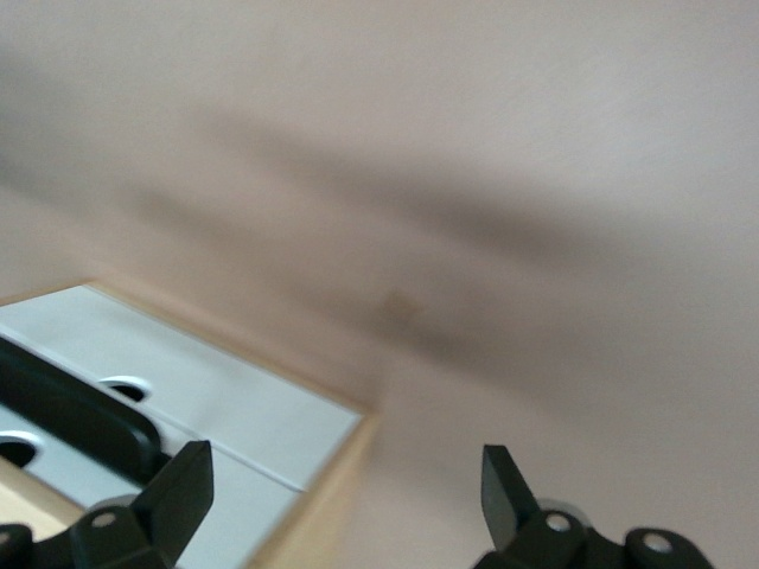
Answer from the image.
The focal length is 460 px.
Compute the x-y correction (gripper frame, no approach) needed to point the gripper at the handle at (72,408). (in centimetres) left: 19 cm, down: 3 cm
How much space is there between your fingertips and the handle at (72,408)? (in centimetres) 23 cm
